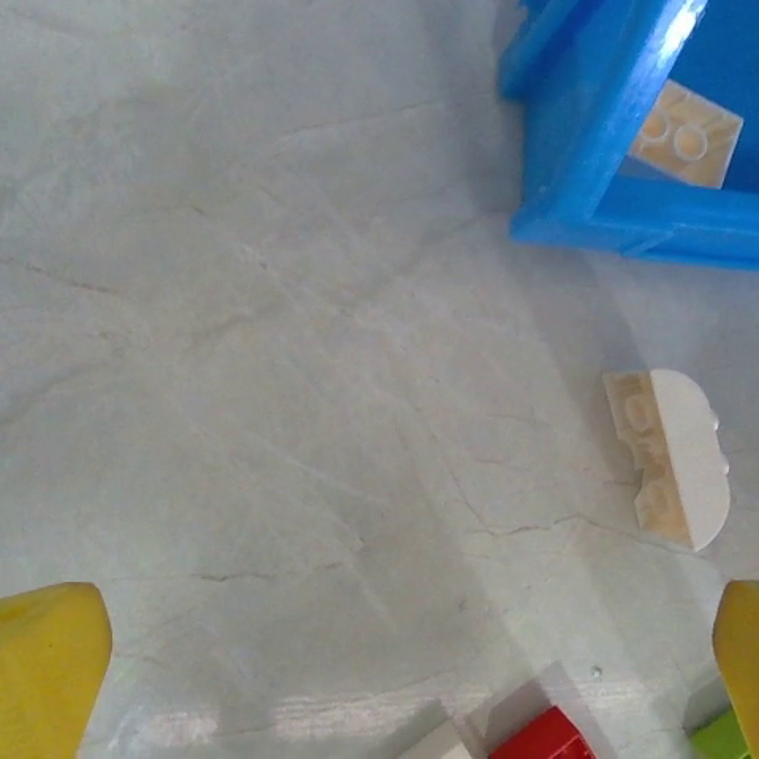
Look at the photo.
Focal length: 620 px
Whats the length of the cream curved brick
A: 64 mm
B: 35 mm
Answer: A
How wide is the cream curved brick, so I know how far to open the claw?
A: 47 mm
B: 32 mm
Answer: B
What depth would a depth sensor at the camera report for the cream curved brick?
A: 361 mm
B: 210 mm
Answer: B
